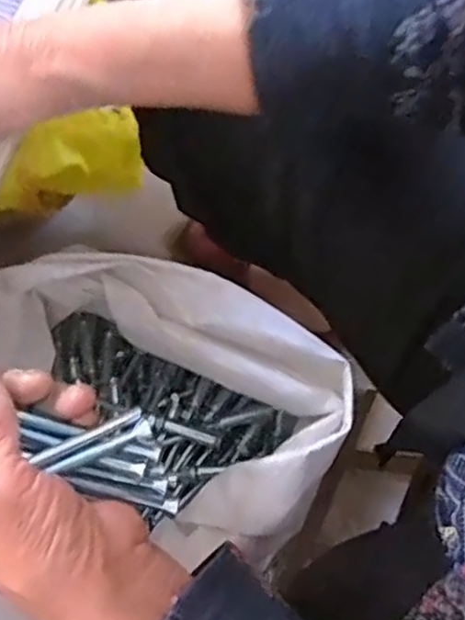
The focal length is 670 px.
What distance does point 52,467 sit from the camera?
0.950 ft

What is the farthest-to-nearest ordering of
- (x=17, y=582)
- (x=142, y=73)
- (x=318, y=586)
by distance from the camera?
(x=318, y=586) → (x=142, y=73) → (x=17, y=582)

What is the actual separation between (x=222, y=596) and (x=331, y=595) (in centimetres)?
15.5

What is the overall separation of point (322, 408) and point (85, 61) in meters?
0.269

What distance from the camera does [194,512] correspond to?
0.426 meters

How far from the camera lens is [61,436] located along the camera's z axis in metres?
0.301

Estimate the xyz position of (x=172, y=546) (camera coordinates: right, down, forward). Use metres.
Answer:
(-0.039, 0.150, 0.423)

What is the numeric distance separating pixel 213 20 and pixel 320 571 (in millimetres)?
335

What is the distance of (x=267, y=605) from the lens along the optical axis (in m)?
0.312

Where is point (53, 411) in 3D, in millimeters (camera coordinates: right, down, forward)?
(-81, 46, 301)

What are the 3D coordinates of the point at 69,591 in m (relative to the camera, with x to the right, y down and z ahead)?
(-0.063, 0.109, 0.255)

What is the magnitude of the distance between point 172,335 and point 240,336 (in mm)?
46

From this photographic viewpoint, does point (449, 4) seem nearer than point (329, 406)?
Yes

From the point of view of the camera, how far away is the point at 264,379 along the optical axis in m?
0.447

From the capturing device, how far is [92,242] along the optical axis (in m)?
0.825

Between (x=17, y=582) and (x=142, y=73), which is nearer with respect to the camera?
(x=17, y=582)

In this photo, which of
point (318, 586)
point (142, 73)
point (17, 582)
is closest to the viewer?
point (17, 582)

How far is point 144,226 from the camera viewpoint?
817 mm

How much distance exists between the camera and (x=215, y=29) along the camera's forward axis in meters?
0.283

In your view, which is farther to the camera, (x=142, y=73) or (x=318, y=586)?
(x=318, y=586)

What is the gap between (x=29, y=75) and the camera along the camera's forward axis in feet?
0.883

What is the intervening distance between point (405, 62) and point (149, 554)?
23.5cm

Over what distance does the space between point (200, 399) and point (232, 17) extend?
1.076 feet
